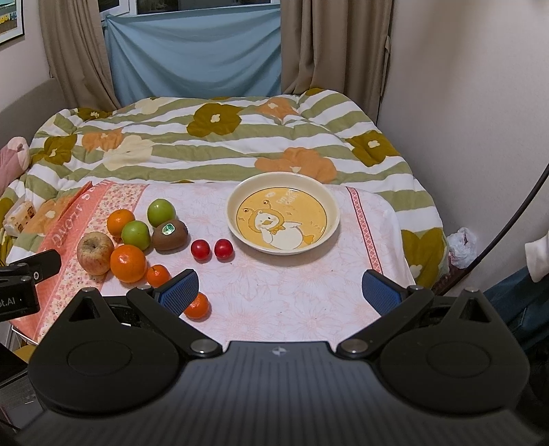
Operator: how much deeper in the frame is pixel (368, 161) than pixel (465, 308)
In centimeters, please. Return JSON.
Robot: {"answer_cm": 84.9}
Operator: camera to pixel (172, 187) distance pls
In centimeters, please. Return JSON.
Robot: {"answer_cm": 52.1}
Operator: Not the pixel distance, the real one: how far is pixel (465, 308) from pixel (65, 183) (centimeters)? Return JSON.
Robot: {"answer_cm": 123.7}
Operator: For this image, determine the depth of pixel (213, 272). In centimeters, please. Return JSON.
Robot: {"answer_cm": 37.8}
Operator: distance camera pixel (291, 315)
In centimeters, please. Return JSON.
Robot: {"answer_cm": 33.3}
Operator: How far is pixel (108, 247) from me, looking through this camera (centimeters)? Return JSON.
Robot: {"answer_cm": 34.4}
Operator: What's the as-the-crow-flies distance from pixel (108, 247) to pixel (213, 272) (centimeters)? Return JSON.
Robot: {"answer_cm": 18.0}
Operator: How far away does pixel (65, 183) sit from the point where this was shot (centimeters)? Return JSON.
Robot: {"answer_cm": 80.8}
